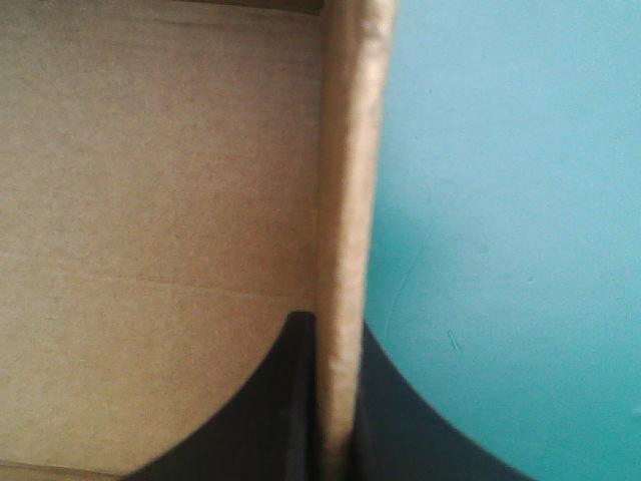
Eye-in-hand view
(1) Find how much deeper pixel 60,357 is than pixel 276,397 in this image. No need to be exact. Don't use digits.
Solution: four inches
(2) Which of these is closer to the viewer: pixel 74,316 or pixel 314,367?
Solution: pixel 314,367
(3) Pixel 314,367 to pixel 22,223, how far? No need to be exact. Don't use digits.
Solution: five inches
(4) depth of pixel 22,223
No need to be exact. Don't use digits.
Solution: seven inches
(5) For pixel 561,66 and pixel 315,403, whose distance to the camera is larger?
Solution: pixel 561,66
(6) Distance, pixel 60,357 to pixel 561,66? No need to be exact. Don't use digits.
Solution: eight inches
